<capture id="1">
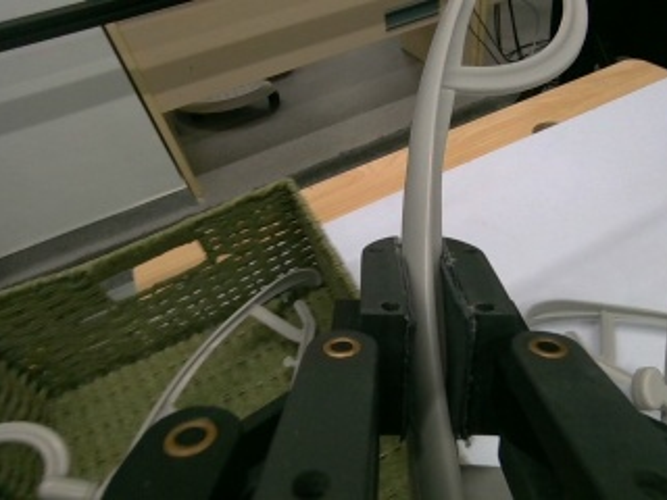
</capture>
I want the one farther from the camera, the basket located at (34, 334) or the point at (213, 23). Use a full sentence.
As for the basket located at (34, 334) and the point at (213, 23), the farther away is the point at (213, 23).
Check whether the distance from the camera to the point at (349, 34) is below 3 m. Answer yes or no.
yes
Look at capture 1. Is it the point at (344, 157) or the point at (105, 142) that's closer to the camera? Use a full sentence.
Comparing the point at (344, 157) with the point at (105, 142), the nearer to the camera is the point at (105, 142).
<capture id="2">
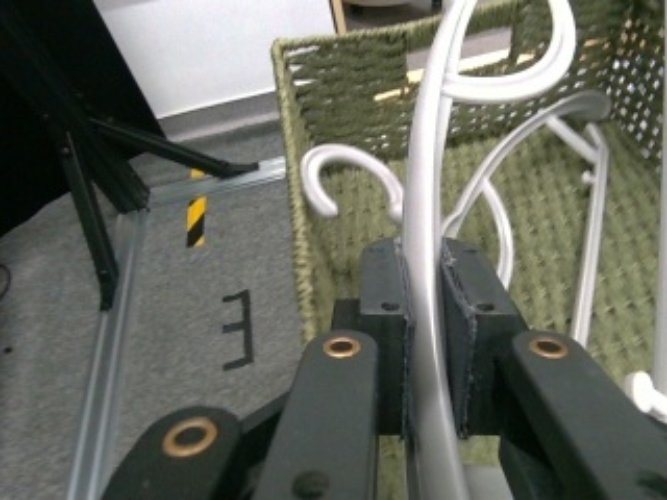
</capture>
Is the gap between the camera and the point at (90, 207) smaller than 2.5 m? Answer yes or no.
yes
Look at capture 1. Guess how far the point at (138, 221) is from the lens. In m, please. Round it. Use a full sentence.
Looking through the camera, the point at (138, 221) is about 1.5 m away.
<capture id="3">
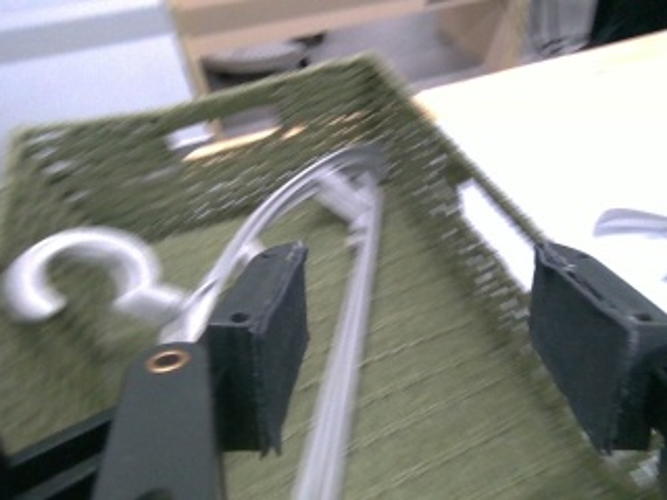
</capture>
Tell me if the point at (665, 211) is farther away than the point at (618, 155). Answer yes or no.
no
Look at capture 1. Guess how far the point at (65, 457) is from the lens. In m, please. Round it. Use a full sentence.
The z-distance from the camera to the point at (65, 457) is 0.3 m.
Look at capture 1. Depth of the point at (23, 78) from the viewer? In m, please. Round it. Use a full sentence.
Seen from the camera, the point at (23, 78) lies at a depth of 1.2 m.
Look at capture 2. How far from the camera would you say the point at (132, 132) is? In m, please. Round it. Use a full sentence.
From the lens, the point at (132, 132) is about 1.2 m away.
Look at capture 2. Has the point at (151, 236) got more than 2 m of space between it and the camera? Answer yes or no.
no
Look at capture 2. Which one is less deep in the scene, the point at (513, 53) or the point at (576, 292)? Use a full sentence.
Between the point at (513, 53) and the point at (576, 292), the lens is nearest to the point at (576, 292).
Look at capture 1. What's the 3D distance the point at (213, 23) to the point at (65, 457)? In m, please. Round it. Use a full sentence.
The point at (213, 23) and the point at (65, 457) sit about 1.3 m from each other.
